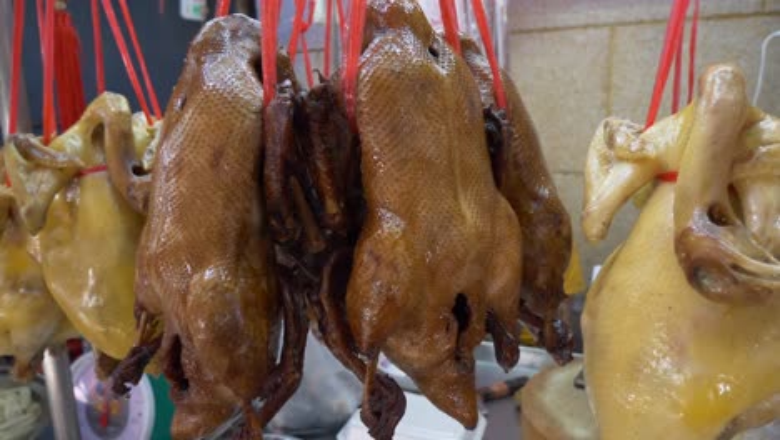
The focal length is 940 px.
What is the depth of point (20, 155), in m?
1.030
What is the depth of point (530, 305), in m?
0.967
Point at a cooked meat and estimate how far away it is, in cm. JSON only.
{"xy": [527, 207], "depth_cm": 95.8}
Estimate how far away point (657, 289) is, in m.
0.894
